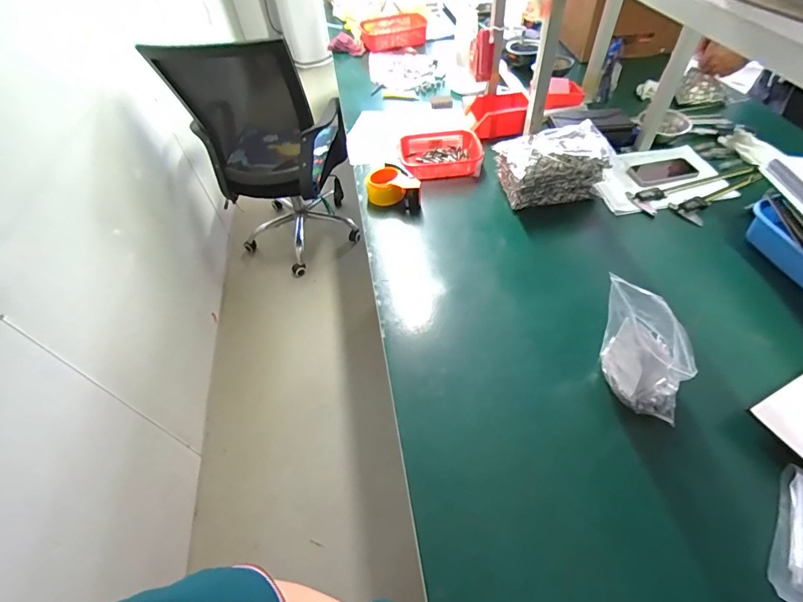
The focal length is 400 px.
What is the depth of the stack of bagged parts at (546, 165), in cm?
95.8
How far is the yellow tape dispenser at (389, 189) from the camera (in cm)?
99.3
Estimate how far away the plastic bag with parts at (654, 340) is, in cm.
58.7
